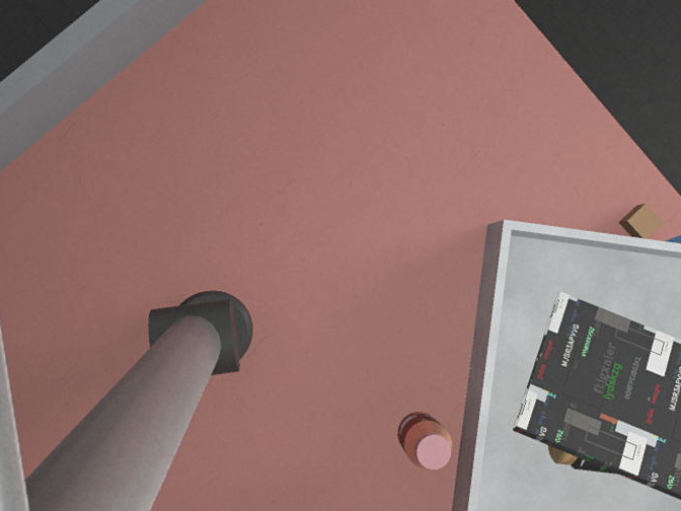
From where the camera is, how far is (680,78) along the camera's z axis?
176.7 cm

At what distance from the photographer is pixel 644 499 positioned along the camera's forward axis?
0.921 metres

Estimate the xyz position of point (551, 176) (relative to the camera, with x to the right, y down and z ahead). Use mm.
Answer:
(210, -78, 929)

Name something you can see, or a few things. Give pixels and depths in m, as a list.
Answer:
- bottle (425, 440): 0.815 m
- book (641, 405): 0.837 m
- cube (640, 221): 0.906 m

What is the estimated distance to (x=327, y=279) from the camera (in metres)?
0.917

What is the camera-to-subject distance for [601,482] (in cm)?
92.0

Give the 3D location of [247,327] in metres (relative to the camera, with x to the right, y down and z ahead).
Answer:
(-0.086, 0.067, 0.878)

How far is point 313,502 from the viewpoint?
2.988 ft

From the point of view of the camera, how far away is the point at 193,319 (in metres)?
0.708

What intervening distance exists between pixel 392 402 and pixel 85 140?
0.389m

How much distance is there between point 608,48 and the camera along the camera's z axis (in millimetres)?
1762

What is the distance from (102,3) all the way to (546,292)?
489 millimetres

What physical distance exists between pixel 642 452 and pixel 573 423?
0.216 feet

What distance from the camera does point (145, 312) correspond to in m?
0.908
